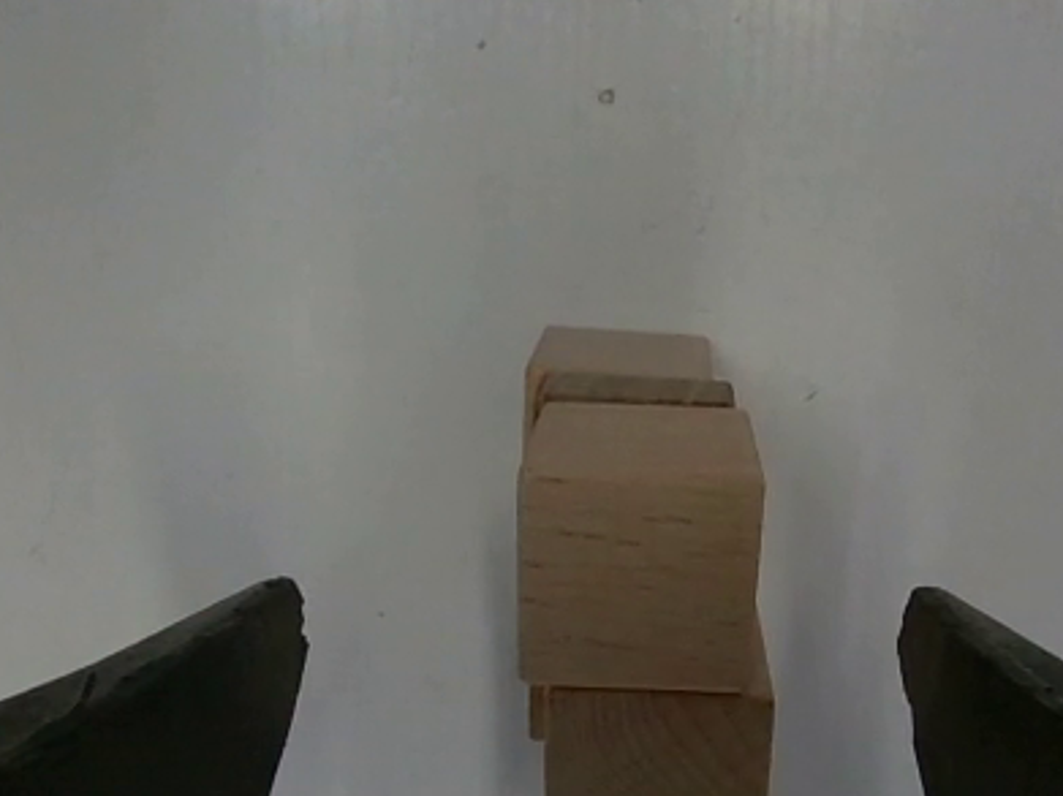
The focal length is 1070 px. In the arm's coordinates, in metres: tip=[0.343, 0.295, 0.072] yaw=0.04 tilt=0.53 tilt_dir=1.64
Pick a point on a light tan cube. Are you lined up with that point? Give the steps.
Light tan cube: at (642, 501)
Going straight down, the gripper lands at: (598, 607)
Offset right in the picture ~ 0.007 m
Offset up in the picture ~ 0.021 m
Picture right, in the arm's axes = (cos(yaw), sin(yaw)) = (cos(0.04), sin(0.04)) = (0.999, 0.040)
Picture up, in the arm's axes = (-sin(yaw), cos(yaw)) = (-0.040, 0.999)
Move = offset right * picture right + offset up * picture up = 0.007 * (0.999, 0.040) + 0.021 * (-0.040, 0.999) = (0.006, 0.021) m
New position = tip + move = (0.343, 0.295) + (0.006, 0.021) = (0.349, 0.316) m
Distance to move = sqrt(0.006**2 + 0.021**2) = 0.022 m
Lined up (within 0.02 m)? 0.022 >= 0.02, so no
